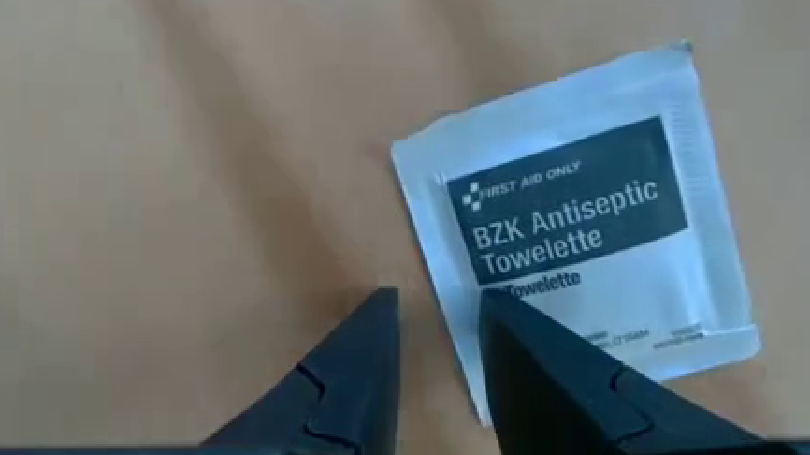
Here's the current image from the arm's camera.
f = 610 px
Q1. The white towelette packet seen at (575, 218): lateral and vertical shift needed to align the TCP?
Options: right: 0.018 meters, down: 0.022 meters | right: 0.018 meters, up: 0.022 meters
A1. right: 0.018 meters, up: 0.022 meters

